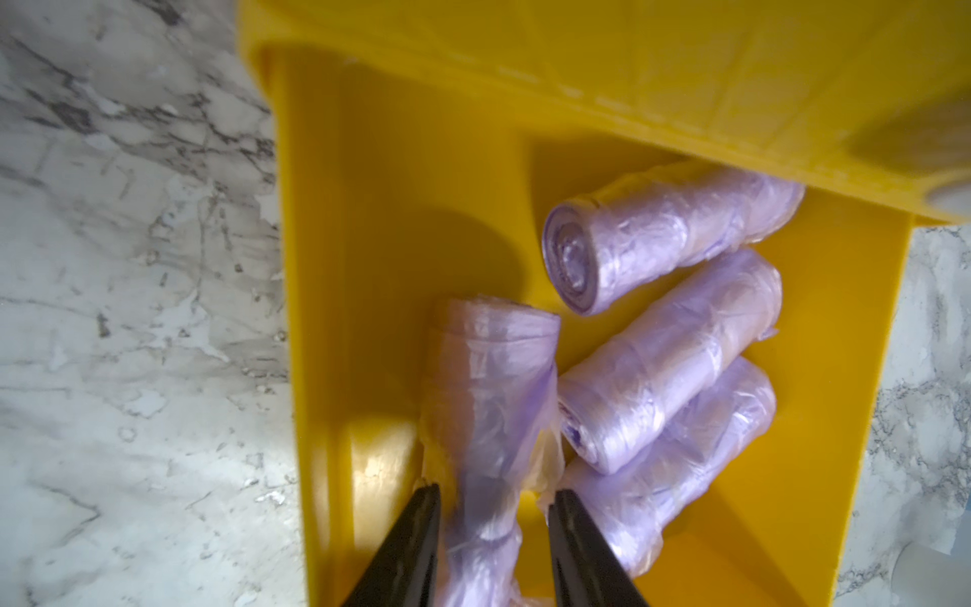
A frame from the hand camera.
the purple roll at <679, 213> approach depth from the gripper tips:
4.7 cm
shift to point the jaws at the purple roll at <679, 213>:
right 6.0 cm; up 6.5 cm
